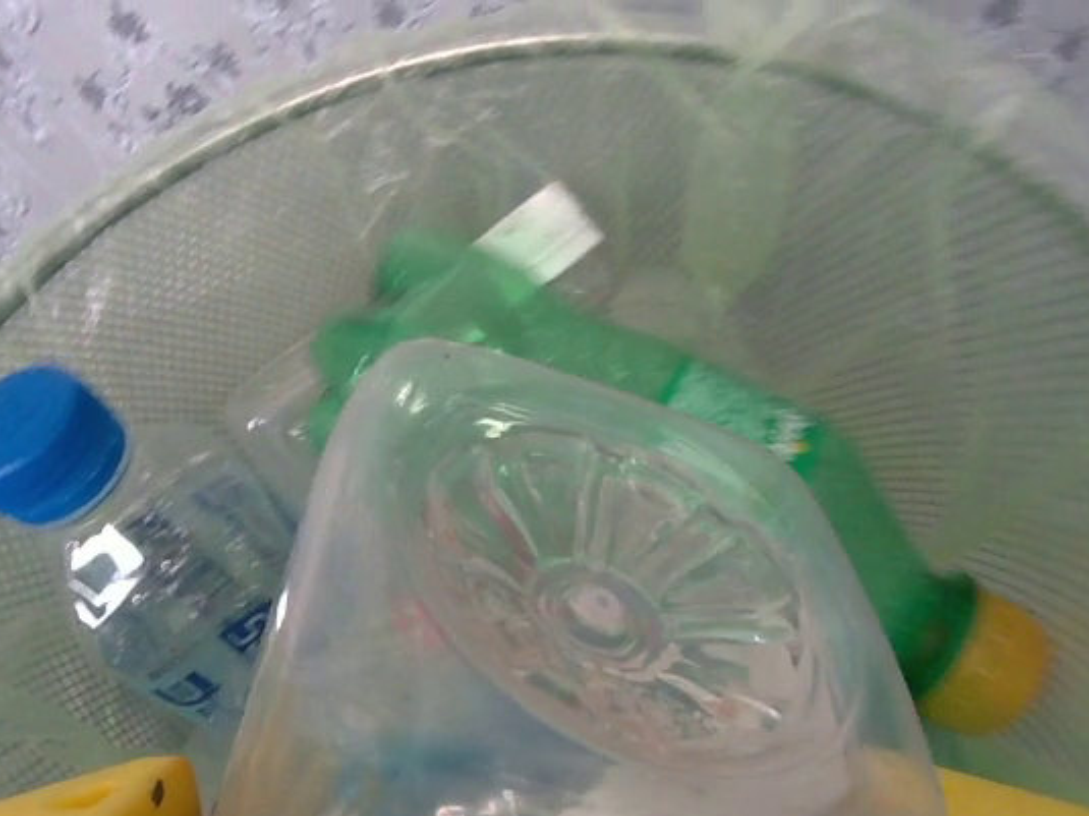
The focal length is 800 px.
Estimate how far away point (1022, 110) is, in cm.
13.8
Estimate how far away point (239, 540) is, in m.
0.189
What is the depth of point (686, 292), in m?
0.220
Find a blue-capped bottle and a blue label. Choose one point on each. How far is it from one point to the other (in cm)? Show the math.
Blue-capped bottle: at (169, 538), depth ≈ 18.2 cm
Blue label: at (241, 625), depth ≈ 18.6 cm
Gap across the image ≈ 2.6 cm
Depth gap = 18.6 - 18.2 = 0.4 cm
Distance = √(gap across the image² + depth gap²) = √(2.6² + 0.4²) = 2.6 cm
